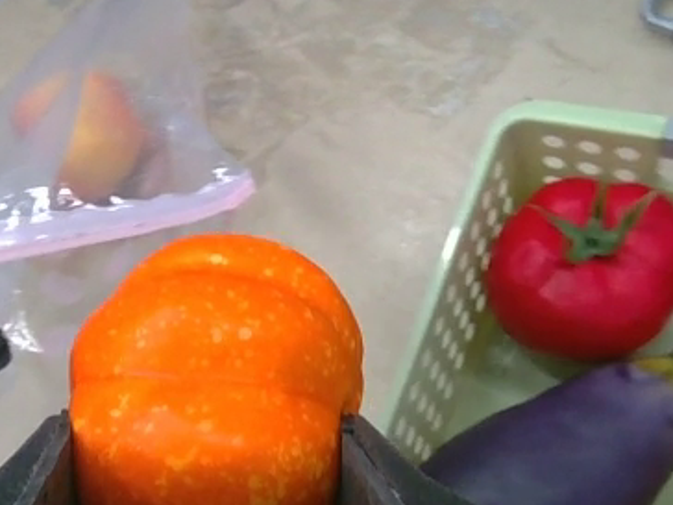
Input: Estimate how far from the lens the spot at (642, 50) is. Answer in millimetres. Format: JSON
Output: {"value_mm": 443}
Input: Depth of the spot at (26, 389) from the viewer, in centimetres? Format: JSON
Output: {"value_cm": 45.8}
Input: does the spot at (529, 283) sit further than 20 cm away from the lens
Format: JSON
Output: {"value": true}
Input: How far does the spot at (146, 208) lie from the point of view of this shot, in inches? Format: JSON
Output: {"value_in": 9.0}
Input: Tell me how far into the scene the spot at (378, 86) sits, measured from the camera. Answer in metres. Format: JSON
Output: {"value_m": 0.478}
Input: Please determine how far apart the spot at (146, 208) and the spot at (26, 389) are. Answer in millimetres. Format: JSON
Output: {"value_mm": 280}
